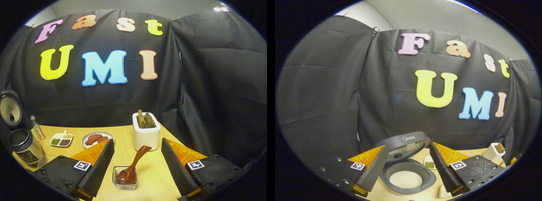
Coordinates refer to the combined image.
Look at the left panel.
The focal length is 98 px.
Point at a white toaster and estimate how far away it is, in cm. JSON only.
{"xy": [146, 131], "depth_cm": 40.2}
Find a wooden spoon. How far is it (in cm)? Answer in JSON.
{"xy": [132, 169], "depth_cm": 22.4}
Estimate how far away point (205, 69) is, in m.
0.65
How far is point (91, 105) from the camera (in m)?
0.70
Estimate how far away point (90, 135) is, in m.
0.54
